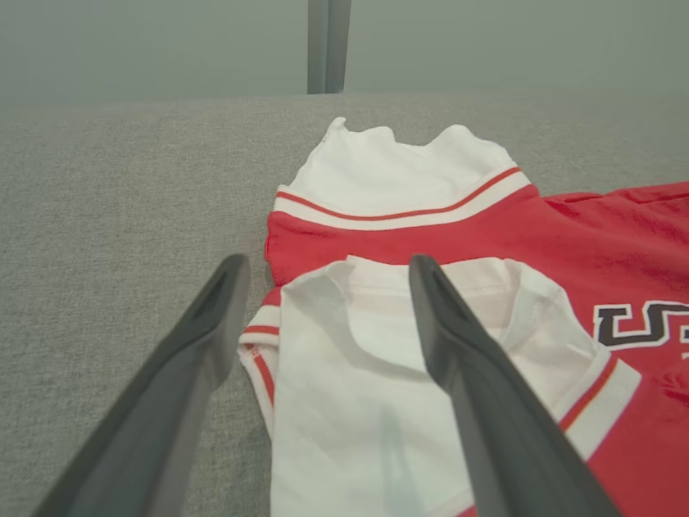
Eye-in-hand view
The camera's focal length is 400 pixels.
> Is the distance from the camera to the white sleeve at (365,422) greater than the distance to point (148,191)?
no
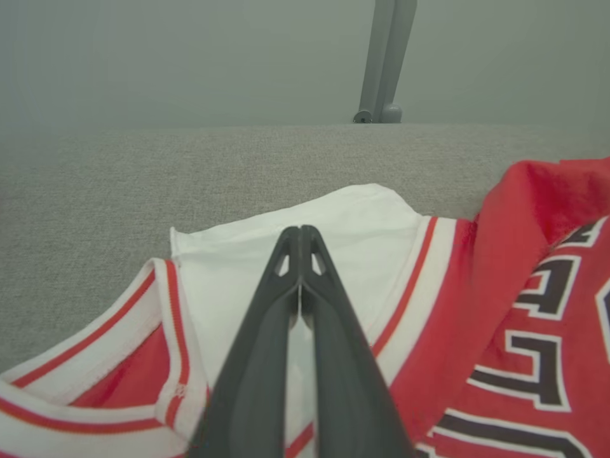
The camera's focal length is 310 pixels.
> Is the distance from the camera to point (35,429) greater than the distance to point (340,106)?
no
